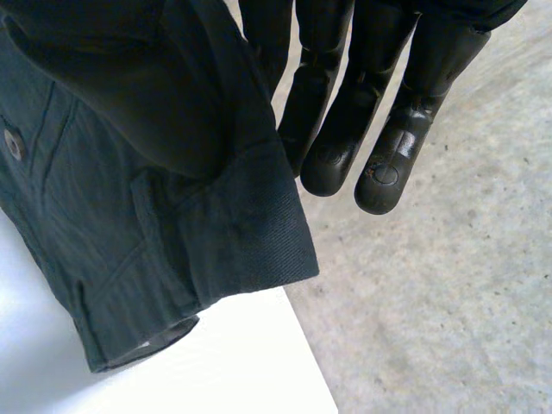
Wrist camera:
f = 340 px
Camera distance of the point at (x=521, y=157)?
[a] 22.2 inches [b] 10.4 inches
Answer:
a
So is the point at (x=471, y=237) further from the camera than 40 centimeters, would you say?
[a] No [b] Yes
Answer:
b
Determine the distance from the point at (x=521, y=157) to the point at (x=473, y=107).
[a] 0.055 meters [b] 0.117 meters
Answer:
b
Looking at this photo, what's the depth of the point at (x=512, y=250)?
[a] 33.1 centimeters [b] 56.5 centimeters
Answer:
b
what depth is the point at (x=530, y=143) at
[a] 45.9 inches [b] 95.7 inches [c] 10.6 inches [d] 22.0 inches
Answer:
d
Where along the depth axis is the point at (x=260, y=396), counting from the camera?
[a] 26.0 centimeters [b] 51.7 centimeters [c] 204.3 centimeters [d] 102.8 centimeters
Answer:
b
